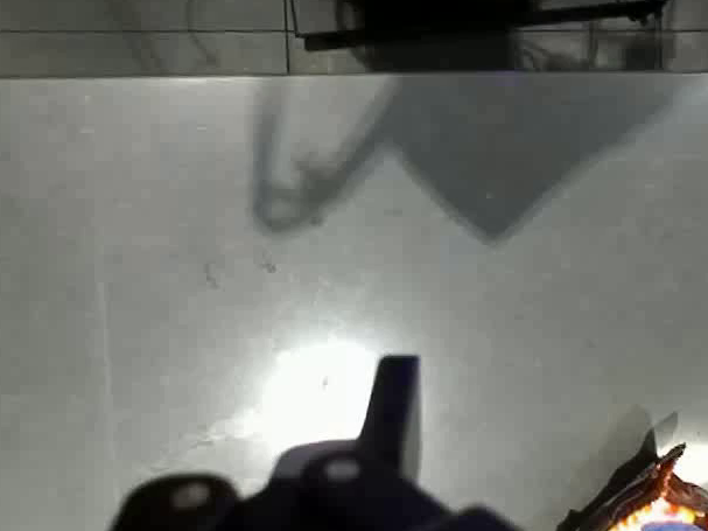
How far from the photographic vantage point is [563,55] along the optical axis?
1.209 m

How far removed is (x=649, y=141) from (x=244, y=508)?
1.362 ft

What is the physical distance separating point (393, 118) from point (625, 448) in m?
0.234

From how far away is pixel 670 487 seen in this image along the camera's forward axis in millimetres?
448

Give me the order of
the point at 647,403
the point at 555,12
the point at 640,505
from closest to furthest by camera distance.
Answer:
1. the point at 640,505
2. the point at 647,403
3. the point at 555,12

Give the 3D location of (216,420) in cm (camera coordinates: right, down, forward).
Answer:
(-7.5, 8.7, 49.6)

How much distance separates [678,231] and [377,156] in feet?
0.583

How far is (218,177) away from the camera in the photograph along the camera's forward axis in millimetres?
488

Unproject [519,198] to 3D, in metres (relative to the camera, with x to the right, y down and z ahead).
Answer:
(0.094, -0.038, 0.479)

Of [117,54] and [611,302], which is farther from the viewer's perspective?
[117,54]

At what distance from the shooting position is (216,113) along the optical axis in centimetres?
48.6

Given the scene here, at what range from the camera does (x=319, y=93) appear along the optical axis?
0.483 metres

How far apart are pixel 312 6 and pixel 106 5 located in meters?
0.285

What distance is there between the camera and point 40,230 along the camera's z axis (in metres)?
0.495

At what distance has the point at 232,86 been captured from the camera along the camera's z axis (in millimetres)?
486

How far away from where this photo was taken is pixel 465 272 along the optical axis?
483mm

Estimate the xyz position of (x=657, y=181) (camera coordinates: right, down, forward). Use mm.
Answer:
(173, -49, 474)

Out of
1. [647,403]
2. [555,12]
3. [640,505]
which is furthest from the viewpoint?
[555,12]

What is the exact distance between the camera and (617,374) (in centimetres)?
48.1

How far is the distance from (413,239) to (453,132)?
0.210 feet

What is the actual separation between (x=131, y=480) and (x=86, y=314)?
9.5cm

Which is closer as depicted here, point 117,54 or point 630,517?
point 630,517

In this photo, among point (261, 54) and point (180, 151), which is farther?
point (261, 54)
